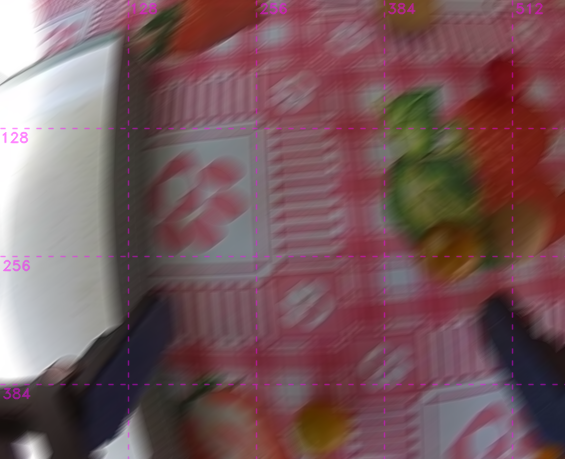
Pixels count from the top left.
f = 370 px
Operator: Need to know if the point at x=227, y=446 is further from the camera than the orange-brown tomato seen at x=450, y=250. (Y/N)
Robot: Y
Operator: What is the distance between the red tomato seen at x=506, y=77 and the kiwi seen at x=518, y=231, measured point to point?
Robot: Best guess: 6.8 cm.
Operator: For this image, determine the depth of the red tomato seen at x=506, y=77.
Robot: Estimated at 12.6 cm.
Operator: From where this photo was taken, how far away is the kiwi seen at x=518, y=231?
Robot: The depth is 11.8 cm.
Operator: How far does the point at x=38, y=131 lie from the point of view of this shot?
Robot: Approximately 18.8 cm.
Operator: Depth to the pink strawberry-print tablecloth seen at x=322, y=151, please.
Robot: Looks like 15.4 cm.
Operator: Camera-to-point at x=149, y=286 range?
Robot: Approximately 15.5 cm.
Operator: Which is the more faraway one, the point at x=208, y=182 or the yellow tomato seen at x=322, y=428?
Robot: The point at x=208, y=182 sits farther back.
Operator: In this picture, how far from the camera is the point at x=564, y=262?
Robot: That's 12.5 cm.
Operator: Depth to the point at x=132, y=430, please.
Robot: It's about 15.0 cm away.
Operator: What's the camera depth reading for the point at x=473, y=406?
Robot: I'd say 12.6 cm.
